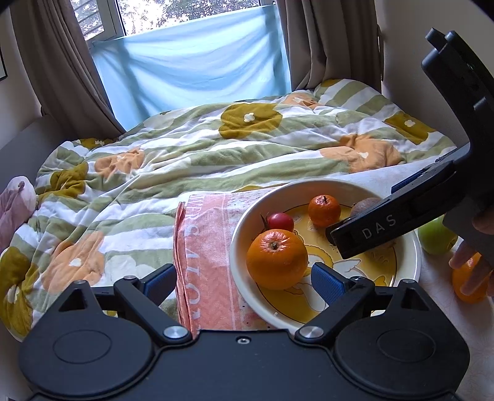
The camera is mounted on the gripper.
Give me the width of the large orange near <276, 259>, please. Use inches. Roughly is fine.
Roughly 2 inches
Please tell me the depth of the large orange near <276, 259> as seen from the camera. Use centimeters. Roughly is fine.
Roughly 20 centimeters
